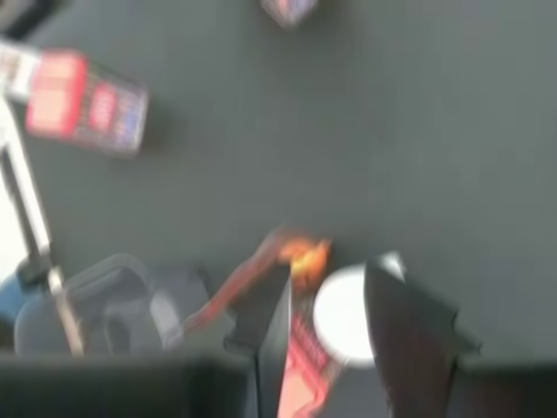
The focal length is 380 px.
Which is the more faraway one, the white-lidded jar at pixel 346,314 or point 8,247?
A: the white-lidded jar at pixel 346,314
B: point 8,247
B
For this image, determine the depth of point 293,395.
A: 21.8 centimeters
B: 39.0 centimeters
A
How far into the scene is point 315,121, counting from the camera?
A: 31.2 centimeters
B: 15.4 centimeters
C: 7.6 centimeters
A
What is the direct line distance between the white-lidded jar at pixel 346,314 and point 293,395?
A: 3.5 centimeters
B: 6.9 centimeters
B
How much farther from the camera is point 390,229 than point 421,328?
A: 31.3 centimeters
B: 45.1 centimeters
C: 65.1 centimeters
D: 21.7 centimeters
D
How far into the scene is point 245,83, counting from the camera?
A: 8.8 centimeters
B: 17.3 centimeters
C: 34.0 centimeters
C
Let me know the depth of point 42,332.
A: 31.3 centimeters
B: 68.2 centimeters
A
